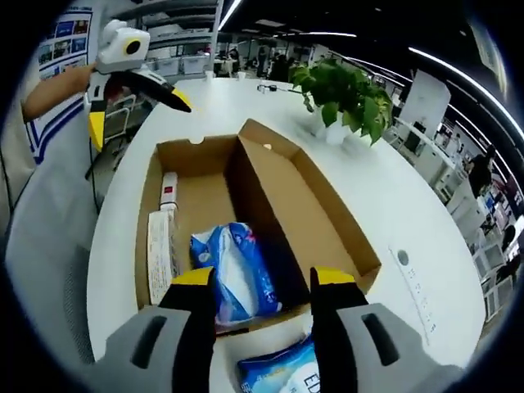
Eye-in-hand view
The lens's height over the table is 0.237 m.
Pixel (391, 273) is 0.000 m above the table.
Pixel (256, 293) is 0.047 m above the table.
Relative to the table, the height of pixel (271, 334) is 0.000 m.
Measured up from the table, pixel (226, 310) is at 0.058 m.
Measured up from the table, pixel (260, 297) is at 0.048 m.
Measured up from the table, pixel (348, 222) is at 0.040 m.
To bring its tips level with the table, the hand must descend 0.111 m.
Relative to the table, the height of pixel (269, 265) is 0.042 m.
